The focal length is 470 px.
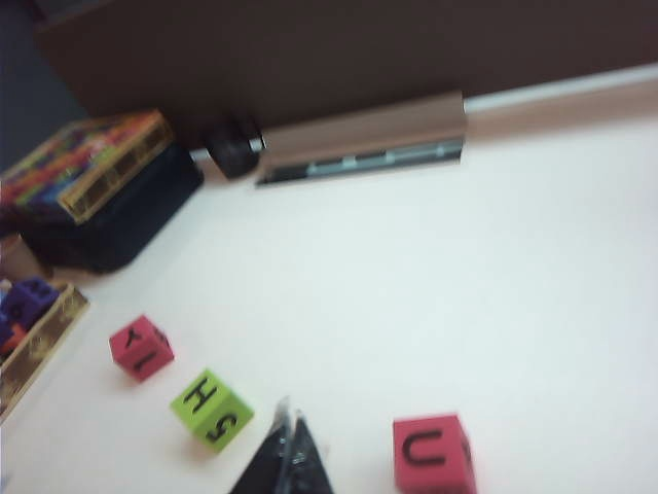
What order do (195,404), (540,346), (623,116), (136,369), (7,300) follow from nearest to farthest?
(540,346) → (195,404) → (136,369) → (623,116) → (7,300)

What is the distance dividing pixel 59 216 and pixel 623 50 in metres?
0.88

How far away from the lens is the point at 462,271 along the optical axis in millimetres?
517

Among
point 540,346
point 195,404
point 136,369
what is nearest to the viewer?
point 540,346

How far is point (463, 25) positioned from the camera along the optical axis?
651 millimetres

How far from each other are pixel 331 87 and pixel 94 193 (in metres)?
0.44

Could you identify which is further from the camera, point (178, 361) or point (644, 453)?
point (178, 361)

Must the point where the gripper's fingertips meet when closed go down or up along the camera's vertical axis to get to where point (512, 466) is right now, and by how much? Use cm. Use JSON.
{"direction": "down", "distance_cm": 13.1}

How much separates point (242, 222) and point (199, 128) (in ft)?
0.93

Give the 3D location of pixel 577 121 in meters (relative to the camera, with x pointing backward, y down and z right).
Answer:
(-0.634, -0.167, 0.327)

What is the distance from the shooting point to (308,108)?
82.8cm

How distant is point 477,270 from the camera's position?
51.0 cm

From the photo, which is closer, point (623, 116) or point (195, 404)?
point (195, 404)

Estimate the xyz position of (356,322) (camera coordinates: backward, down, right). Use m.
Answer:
(-0.520, 0.086, 0.024)

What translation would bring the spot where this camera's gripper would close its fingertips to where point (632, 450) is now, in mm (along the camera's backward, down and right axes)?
(-240, 110, 223)

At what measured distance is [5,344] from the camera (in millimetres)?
661

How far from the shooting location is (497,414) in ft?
1.28

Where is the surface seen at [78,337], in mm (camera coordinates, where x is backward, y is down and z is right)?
(-705, 137, -384)

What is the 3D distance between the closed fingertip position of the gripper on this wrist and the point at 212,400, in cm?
38.8

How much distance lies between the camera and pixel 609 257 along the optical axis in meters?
0.46

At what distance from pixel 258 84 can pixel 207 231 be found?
271 millimetres

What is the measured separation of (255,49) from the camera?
769 mm

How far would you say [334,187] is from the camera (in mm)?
741

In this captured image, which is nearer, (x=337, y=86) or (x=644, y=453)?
(x=644, y=453)

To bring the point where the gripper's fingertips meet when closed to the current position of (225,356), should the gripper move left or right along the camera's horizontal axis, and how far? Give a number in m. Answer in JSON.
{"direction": "left", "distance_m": 0.121}

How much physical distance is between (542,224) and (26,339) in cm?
69.8

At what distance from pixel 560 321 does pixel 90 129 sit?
956 mm
